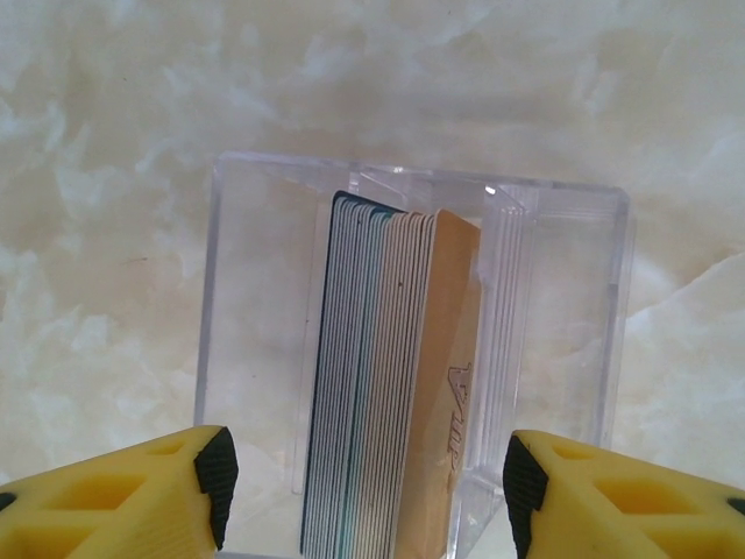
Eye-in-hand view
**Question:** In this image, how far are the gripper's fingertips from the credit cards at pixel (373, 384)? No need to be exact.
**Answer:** 14 millimetres.

